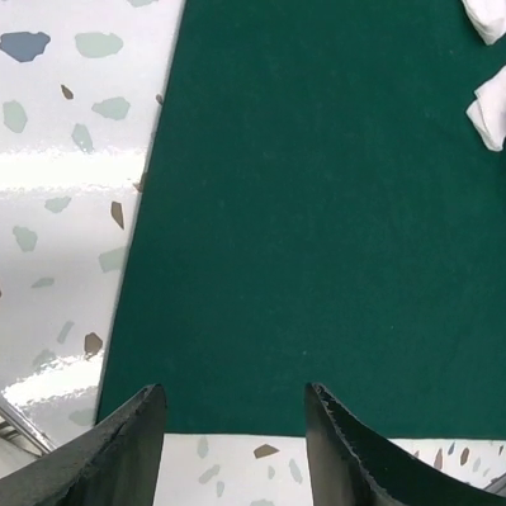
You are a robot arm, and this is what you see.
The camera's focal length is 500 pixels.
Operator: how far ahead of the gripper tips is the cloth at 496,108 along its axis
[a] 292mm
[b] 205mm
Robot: [a] 292mm
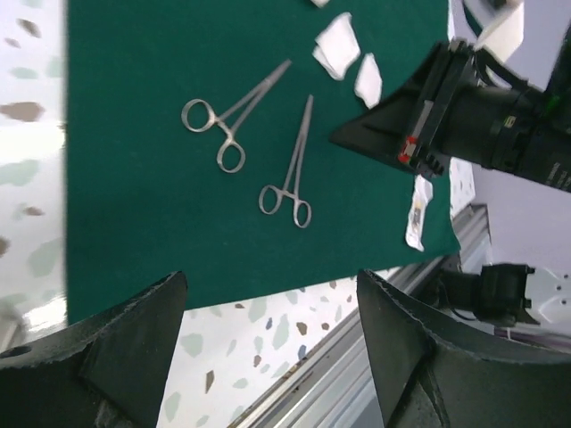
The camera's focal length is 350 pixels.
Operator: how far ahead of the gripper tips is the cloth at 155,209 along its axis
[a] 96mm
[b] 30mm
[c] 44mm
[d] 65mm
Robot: [a] 96mm
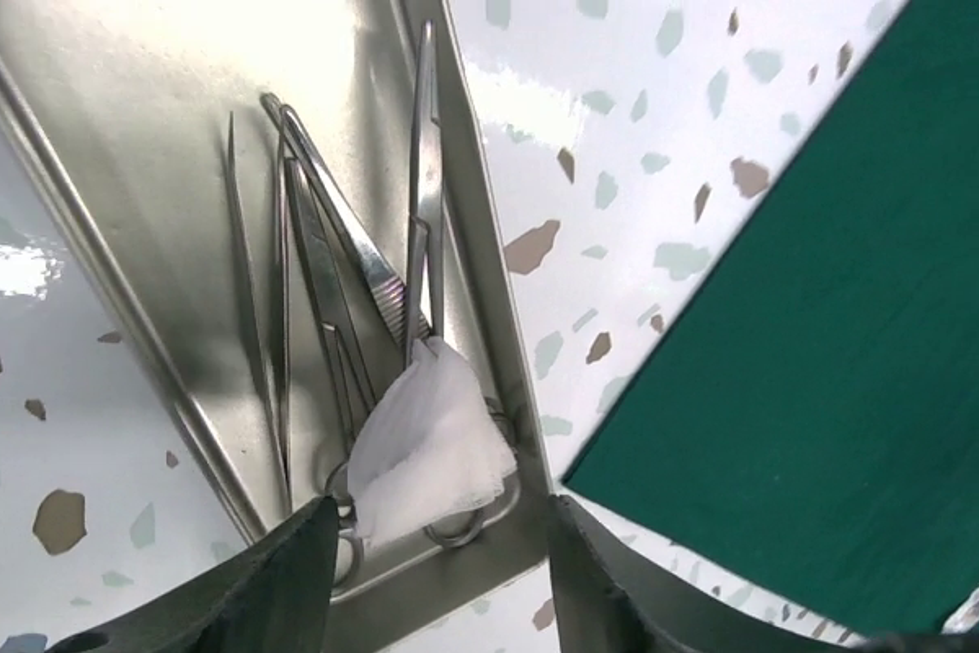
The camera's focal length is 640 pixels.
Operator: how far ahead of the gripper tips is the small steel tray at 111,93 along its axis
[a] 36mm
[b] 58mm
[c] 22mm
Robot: [b] 58mm
